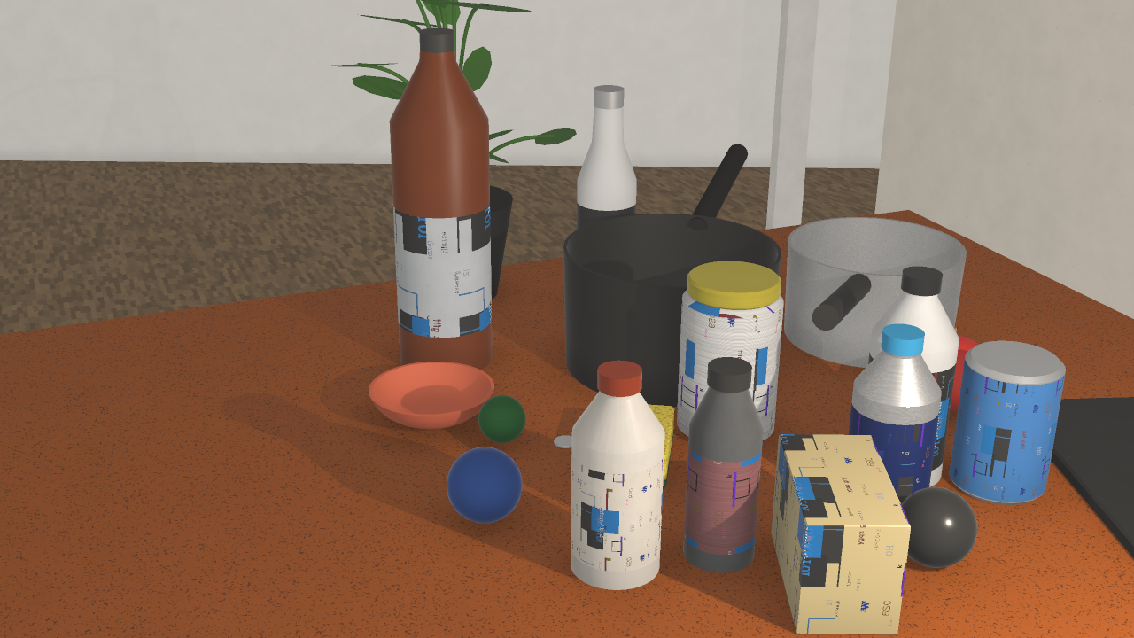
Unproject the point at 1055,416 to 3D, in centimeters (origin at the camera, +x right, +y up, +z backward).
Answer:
(37.1, -7.4, -102.0)

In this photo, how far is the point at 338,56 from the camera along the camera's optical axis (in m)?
4.003

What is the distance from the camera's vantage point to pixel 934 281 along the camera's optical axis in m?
1.011

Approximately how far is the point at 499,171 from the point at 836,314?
304.9 centimetres

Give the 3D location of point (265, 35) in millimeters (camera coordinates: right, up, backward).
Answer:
(-895, 840, -3981)

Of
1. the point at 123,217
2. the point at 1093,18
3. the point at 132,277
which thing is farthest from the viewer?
the point at 123,217

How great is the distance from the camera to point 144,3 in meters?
3.947

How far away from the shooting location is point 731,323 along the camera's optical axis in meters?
1.069

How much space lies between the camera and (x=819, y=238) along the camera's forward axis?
54.31 inches

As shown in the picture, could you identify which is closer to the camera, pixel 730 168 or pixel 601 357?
pixel 601 357

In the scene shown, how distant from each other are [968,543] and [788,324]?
0.426 meters

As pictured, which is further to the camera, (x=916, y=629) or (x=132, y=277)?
(x=132, y=277)

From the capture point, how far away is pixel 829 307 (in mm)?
1083

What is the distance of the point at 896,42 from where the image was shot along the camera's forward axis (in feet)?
9.651

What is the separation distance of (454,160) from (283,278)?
2143 mm

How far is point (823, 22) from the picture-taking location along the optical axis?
12.981 feet

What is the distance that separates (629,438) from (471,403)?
31.5cm
